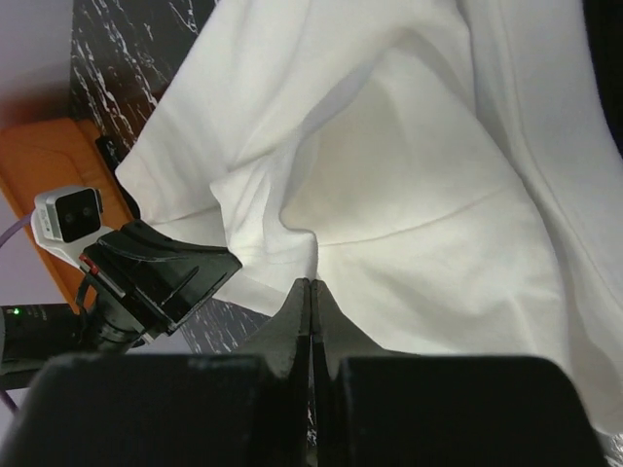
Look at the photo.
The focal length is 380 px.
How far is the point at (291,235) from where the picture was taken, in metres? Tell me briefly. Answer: Approximately 0.208 m.
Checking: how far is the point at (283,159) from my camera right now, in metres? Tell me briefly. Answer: 0.242 m.
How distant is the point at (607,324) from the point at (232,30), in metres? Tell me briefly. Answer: It's about 0.262 m.
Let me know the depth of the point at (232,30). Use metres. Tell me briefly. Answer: I'd estimate 0.248 m.
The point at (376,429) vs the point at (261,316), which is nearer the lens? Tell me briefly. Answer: Pretty sure it's the point at (376,429).
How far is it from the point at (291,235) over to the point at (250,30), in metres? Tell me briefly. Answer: About 0.133 m, straight-line.
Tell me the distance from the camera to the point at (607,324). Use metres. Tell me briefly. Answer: I'd say 0.155 m.
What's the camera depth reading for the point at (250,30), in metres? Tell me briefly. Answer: The camera is 0.234 m from the point at (250,30).
